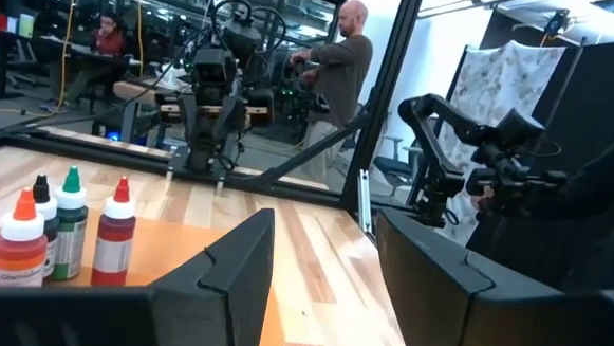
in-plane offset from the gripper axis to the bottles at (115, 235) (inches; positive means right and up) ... -7.6, -5.0
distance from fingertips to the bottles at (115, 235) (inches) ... 12.0
